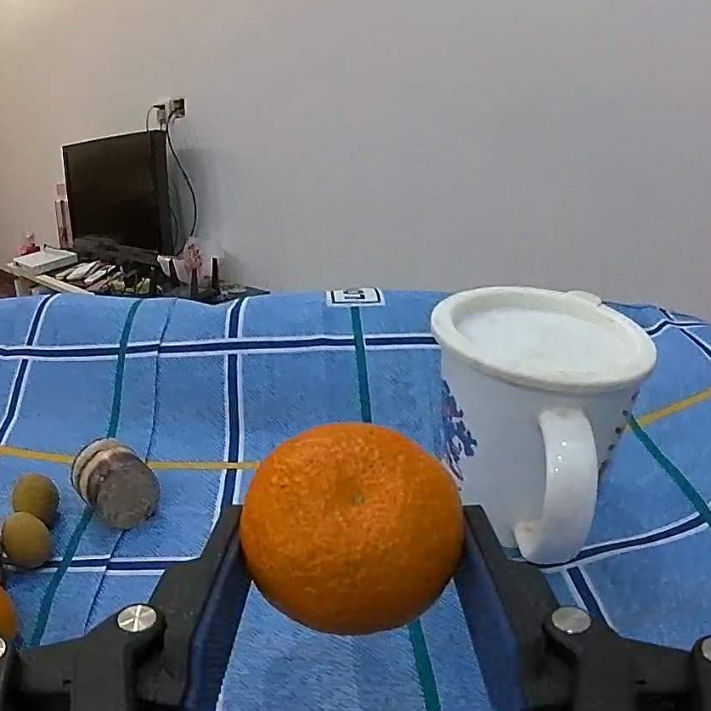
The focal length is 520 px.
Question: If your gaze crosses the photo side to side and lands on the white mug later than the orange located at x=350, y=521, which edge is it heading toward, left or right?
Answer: right

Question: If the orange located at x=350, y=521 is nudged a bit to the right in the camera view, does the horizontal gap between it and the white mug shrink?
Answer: yes

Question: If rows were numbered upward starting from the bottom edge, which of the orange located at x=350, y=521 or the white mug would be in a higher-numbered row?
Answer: the white mug

